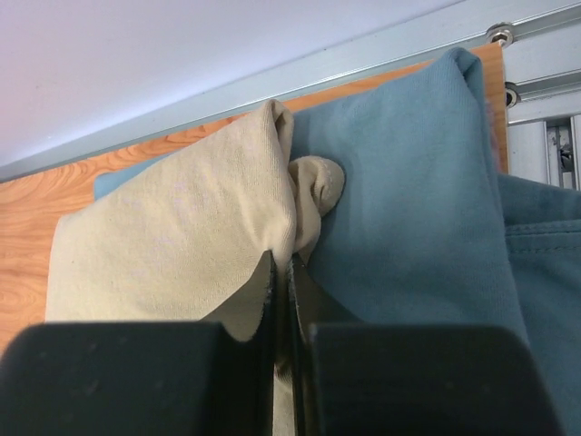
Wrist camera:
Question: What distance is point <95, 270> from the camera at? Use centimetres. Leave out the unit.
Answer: 20.2

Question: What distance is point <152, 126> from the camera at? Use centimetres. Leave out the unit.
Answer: 29.6

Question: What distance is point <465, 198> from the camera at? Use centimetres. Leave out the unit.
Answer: 10.5

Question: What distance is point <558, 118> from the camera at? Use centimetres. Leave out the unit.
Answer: 14.9

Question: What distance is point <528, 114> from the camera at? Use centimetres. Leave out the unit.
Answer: 15.5

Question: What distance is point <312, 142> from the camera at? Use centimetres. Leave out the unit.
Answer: 14.6

